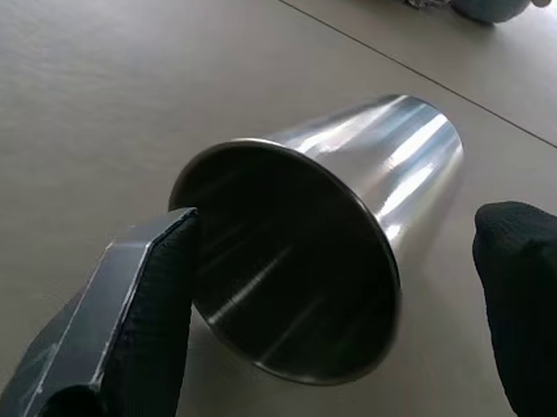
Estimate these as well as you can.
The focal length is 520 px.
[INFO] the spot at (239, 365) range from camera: 4.6 in
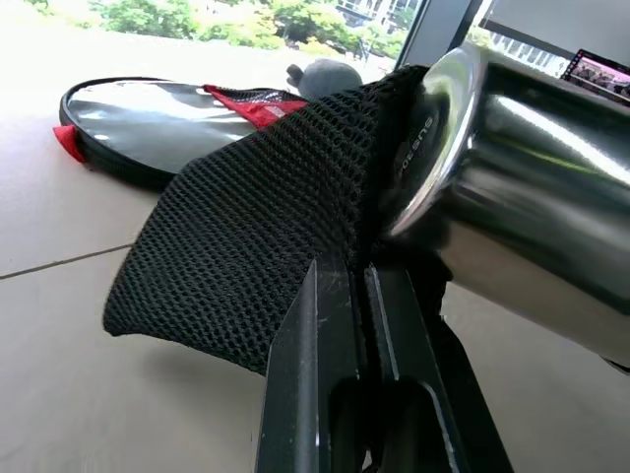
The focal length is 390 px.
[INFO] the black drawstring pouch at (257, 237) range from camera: 4.9 in
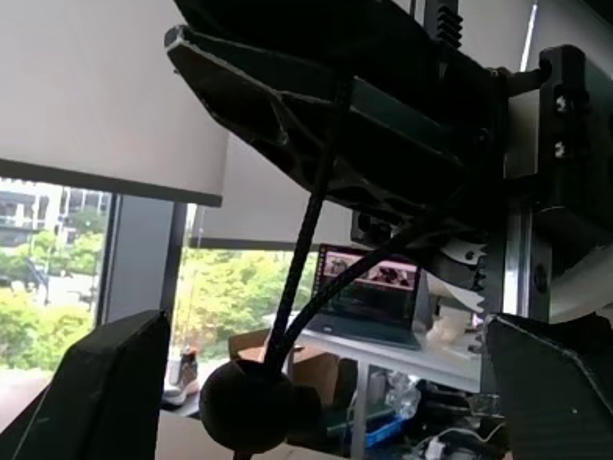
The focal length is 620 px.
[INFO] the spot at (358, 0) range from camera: 4.9 in
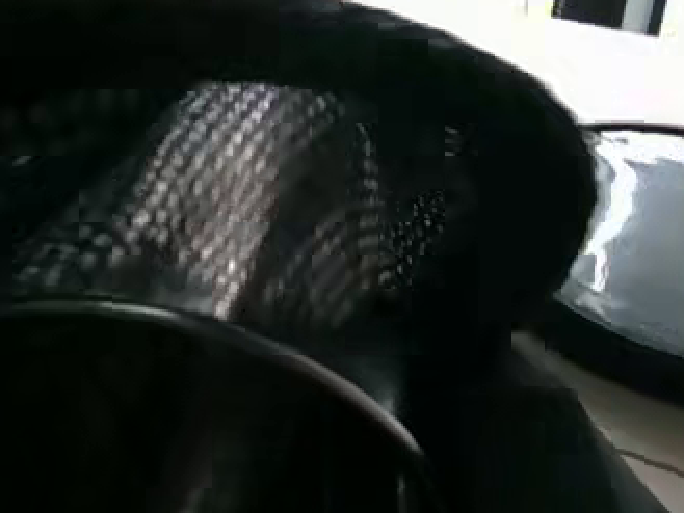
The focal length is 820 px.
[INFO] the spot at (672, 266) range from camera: 11.9 in
